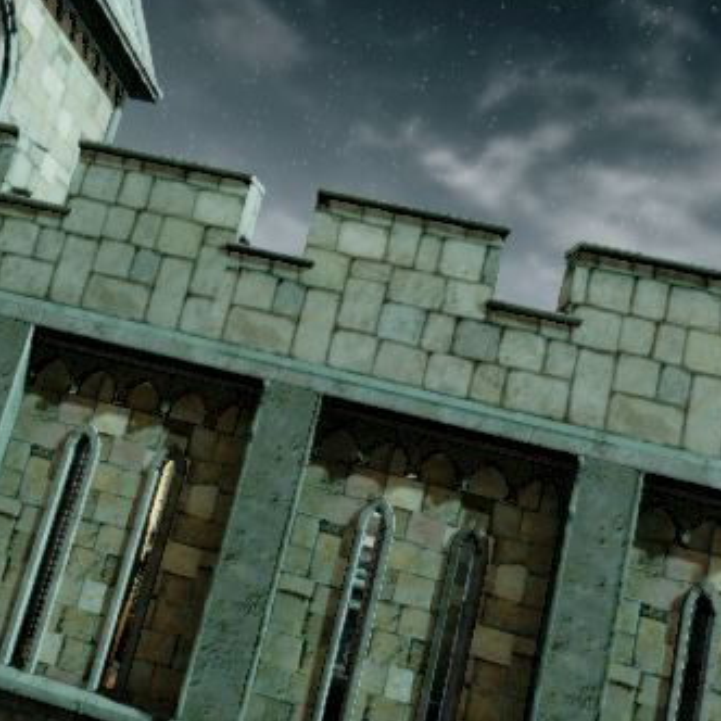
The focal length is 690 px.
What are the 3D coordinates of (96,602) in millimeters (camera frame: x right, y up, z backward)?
(-2706, -2470, -6978)

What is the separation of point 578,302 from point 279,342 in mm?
3105

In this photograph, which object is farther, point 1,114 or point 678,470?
point 1,114

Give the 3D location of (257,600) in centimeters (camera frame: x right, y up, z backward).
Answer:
(-101, -233, -671)

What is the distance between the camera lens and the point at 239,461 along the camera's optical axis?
7.21 meters

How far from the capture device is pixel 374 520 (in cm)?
4765

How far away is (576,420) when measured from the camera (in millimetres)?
6999

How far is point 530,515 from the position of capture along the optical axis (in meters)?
7.05

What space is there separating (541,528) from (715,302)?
2.87 meters

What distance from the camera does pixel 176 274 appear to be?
737 centimetres

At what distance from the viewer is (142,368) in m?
7.35

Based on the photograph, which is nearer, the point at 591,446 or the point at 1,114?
the point at 591,446

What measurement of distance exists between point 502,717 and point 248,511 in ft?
10.2

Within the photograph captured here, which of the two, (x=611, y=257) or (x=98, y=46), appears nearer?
(x=611, y=257)

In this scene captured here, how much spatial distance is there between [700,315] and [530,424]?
2.05 metres

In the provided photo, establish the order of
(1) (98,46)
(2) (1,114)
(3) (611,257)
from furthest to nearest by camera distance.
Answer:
(1) (98,46) > (2) (1,114) > (3) (611,257)

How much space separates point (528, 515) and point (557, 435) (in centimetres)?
86

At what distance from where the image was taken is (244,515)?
6861mm

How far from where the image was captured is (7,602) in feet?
23.0

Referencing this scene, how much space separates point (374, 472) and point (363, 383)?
3.03ft

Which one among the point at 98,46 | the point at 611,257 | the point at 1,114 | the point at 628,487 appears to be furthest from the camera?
the point at 98,46

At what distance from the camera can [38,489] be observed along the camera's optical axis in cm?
720

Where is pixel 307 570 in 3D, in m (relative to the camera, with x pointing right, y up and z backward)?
(-0.55, -2.11, -7.00)
